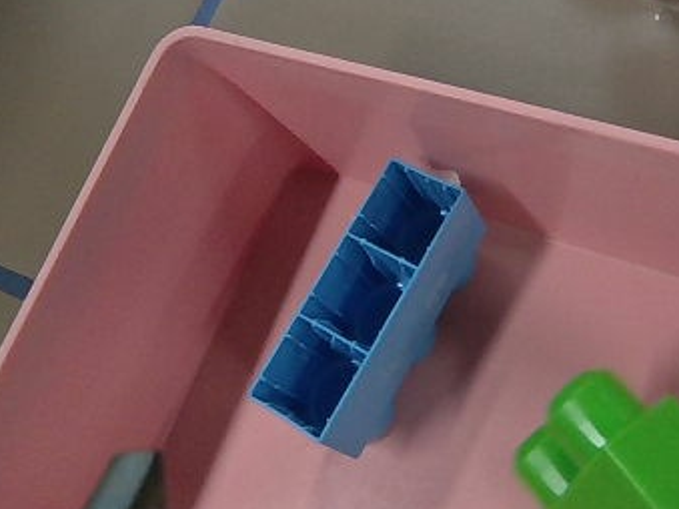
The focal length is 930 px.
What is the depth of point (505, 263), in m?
0.36
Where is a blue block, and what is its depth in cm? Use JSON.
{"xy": [363, 327], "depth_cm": 33.6}
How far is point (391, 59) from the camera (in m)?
0.42
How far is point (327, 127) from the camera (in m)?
0.35
